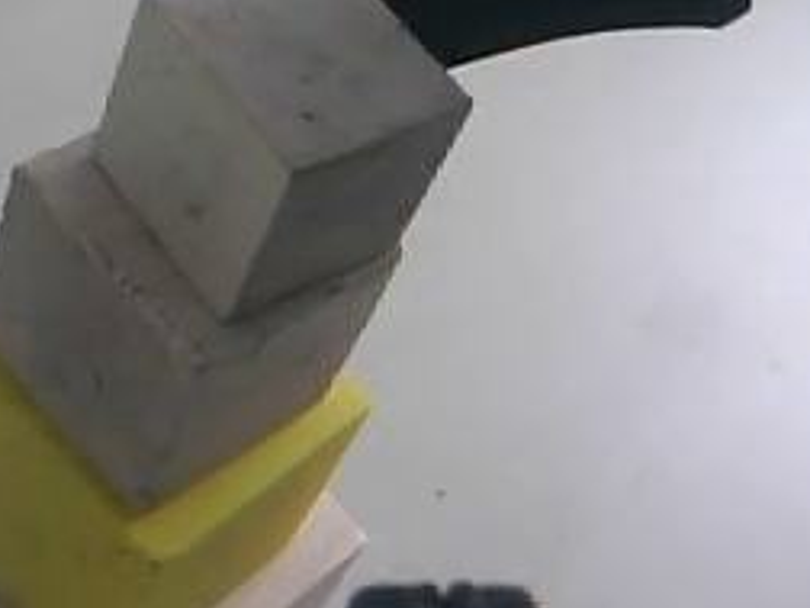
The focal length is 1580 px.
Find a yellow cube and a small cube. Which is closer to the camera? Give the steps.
Yellow cube: at (107, 580), depth ≈ 29.8 cm
Small cube: at (278, 130), depth ≈ 23.4 cm
Depths: 23.4 < 29.8
Closer: small cube
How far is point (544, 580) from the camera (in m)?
0.478
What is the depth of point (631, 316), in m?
0.557
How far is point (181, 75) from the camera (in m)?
0.242
